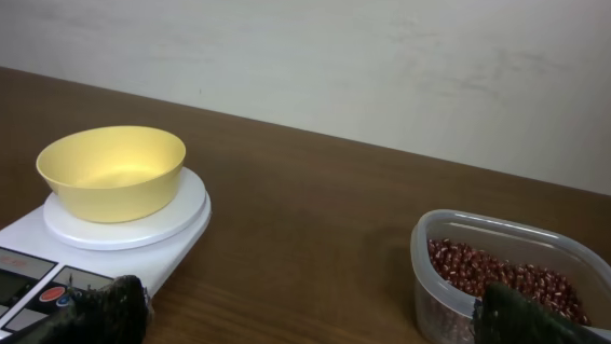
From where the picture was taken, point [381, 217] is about 0.435 metres away.
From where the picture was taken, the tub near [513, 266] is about 0.312 metres away.
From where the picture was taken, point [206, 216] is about 0.359 metres away.
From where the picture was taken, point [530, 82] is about 0.517 metres away.
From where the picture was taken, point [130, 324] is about 0.089 metres away.
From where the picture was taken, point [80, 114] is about 0.587 metres away.
